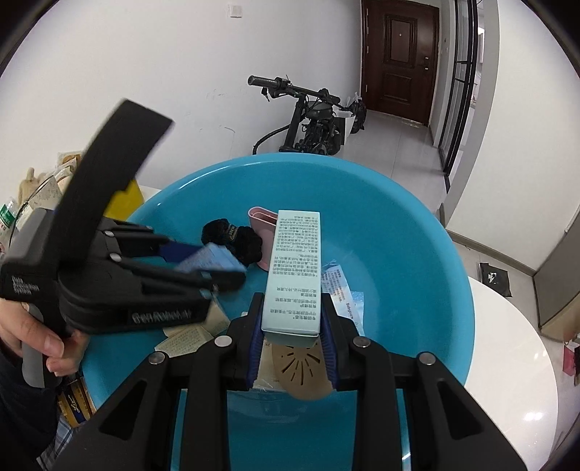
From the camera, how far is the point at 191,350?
6.12 inches

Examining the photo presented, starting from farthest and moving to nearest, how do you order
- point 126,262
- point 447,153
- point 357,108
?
point 357,108 > point 447,153 > point 126,262

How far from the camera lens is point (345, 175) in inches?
9.49

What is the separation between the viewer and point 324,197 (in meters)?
0.264

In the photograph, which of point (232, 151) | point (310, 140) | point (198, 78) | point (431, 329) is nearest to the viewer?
point (431, 329)

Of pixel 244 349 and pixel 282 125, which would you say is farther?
pixel 282 125

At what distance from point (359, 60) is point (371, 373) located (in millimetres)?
3840

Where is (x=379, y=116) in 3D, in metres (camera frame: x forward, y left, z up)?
(2.935, -1.440, 2.001)

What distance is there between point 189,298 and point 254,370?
0.052 m

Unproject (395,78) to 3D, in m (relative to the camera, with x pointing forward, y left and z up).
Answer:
(2.460, -1.642, 2.521)

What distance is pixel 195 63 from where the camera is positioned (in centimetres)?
64.7

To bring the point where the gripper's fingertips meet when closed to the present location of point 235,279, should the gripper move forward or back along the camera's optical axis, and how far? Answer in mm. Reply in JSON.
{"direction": "forward", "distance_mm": 44}

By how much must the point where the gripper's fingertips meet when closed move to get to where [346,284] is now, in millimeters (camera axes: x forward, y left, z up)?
(49, -46, 2)

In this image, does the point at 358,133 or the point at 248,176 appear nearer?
the point at 248,176

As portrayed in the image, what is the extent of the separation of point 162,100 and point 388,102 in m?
3.483

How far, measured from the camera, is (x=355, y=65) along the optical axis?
2.316m

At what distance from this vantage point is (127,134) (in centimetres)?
6.6

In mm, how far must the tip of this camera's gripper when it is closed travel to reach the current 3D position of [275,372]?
80

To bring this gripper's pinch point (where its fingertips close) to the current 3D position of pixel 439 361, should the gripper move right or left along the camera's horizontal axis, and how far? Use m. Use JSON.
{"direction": "right", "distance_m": 0.054}

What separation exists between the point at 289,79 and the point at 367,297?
1.598m

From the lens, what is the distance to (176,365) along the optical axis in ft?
0.220

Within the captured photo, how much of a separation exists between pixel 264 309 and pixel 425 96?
3.853m

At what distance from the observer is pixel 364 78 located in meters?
2.717

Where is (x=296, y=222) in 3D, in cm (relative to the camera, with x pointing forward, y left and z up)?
(13.7, -0.5, 1.2)

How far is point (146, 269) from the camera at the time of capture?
106mm

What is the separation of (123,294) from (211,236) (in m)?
0.170

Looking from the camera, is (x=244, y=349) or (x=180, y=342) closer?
(x=244, y=349)
